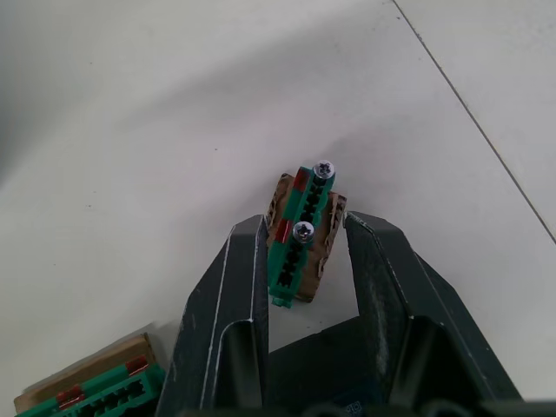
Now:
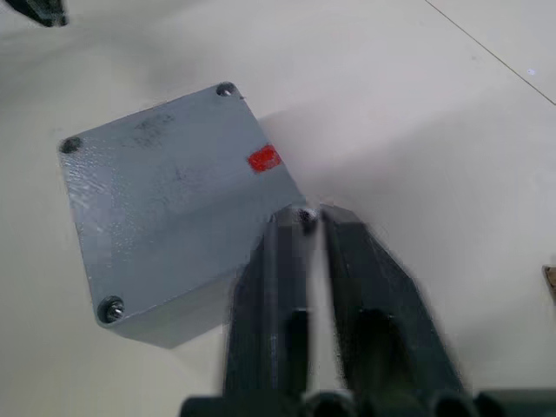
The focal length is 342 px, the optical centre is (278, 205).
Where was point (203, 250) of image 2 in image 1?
out of view
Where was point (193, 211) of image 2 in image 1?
out of view
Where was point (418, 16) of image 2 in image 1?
out of view
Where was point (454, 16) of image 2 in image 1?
out of view
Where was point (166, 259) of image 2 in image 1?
out of view
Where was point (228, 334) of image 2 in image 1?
on the gripper
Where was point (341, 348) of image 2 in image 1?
on the gripper
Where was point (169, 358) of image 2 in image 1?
out of view
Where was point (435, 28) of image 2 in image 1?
out of view
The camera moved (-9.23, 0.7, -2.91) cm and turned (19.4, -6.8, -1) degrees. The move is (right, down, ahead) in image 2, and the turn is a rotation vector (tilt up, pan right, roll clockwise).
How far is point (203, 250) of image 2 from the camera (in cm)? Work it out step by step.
Match in image 1: out of view, so can't triangulate
Depth ≈ 11.0 cm
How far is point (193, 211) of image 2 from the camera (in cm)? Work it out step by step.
Match in image 1: out of view, so can't triangulate
Depth ≈ 11.8 cm
